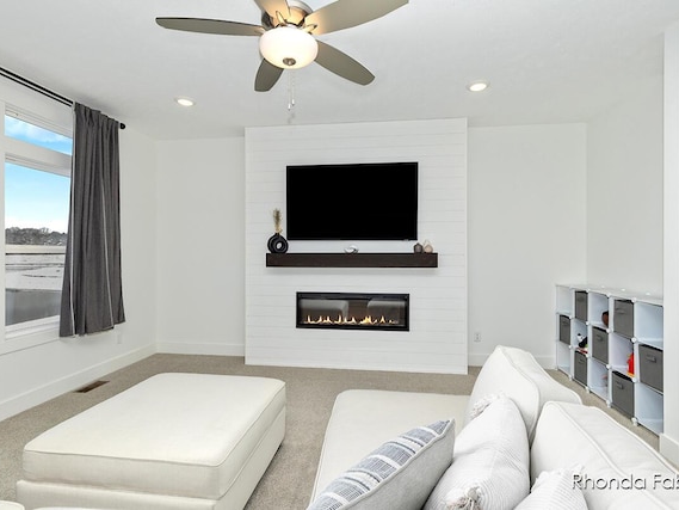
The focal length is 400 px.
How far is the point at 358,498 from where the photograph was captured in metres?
0.79

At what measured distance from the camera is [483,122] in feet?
13.8

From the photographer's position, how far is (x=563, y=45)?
2.63m

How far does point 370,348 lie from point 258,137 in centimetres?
259

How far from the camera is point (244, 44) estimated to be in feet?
8.56

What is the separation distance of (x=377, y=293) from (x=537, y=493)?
3519mm

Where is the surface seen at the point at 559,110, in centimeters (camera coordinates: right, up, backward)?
(210, 138, -384)

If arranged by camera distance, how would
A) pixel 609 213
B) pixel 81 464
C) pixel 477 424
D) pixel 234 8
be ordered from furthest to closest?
pixel 609 213
pixel 234 8
pixel 81 464
pixel 477 424

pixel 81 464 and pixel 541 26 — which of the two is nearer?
pixel 81 464

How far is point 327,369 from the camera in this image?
4.23m

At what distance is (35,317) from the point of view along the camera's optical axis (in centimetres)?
346

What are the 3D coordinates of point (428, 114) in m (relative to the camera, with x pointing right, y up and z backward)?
(0.89, 1.39, -3.96)

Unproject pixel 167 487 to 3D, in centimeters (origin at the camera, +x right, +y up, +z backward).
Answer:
(-66, -89, -154)

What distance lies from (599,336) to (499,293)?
1138mm

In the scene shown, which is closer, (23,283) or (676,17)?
(676,17)

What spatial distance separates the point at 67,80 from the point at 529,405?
12.5ft

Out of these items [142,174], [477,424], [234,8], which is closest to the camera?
[477,424]

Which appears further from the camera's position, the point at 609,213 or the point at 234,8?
the point at 609,213

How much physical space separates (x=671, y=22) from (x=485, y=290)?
274 centimetres

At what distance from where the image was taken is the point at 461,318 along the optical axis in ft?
13.6

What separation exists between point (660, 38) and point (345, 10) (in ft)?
7.12

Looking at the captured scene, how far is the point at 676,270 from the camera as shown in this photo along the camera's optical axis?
7.60ft

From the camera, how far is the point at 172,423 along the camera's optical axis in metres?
1.81
